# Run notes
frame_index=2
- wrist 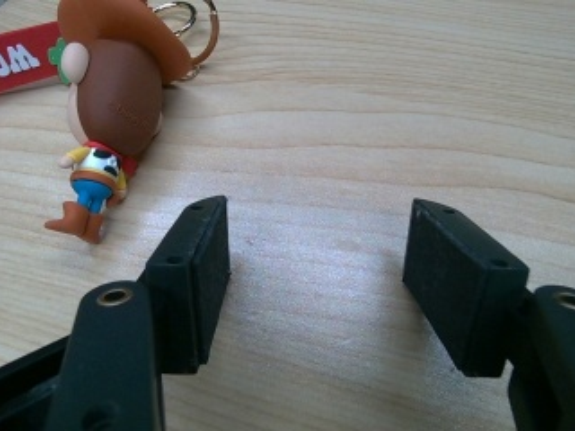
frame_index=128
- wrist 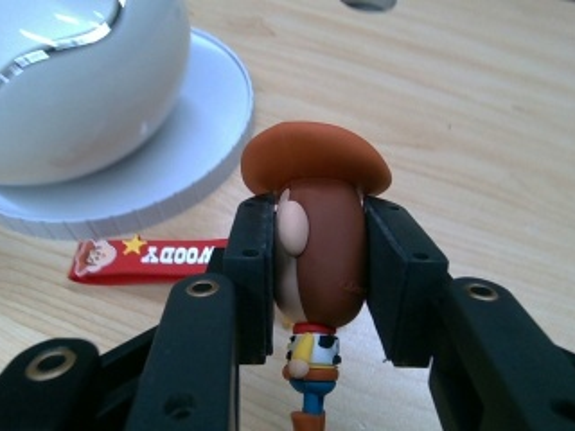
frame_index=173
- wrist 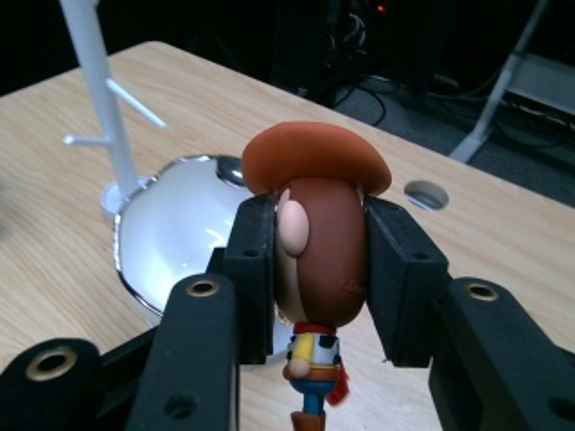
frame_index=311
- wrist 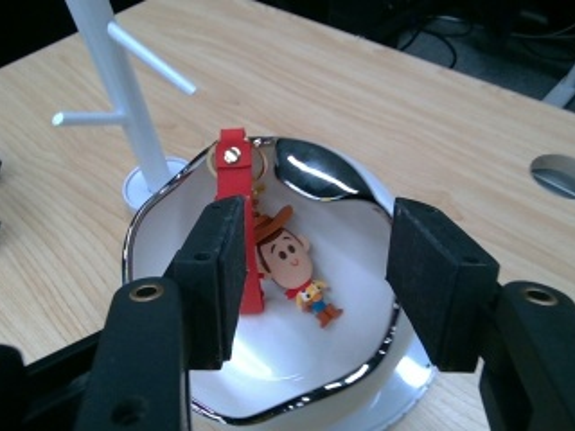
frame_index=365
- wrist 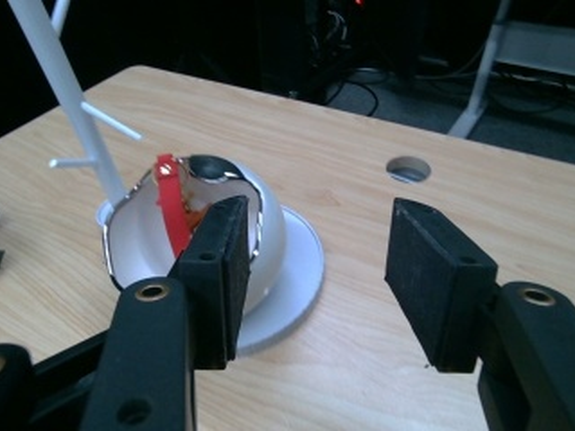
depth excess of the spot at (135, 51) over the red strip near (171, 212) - 102.9 cm
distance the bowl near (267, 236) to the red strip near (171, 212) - 8.4 cm
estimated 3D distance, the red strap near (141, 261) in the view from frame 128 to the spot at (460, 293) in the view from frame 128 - 14.6 cm
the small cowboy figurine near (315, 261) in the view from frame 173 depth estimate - 8.1 cm
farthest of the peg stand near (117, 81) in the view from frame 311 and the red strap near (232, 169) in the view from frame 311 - the peg stand
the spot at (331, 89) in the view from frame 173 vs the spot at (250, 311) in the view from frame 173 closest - the spot at (250, 311) in the view from frame 173
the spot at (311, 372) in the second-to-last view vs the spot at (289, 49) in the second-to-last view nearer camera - the spot at (311, 372) in the second-to-last view
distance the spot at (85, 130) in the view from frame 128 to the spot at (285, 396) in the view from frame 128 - 12.4 cm
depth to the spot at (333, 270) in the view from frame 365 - 35.3 cm
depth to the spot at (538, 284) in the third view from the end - 35.8 cm
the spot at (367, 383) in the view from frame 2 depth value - 9.5 cm
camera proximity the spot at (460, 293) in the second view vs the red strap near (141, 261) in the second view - the spot at (460, 293) in the second view
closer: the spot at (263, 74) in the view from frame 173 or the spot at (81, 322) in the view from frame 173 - the spot at (81, 322) in the view from frame 173
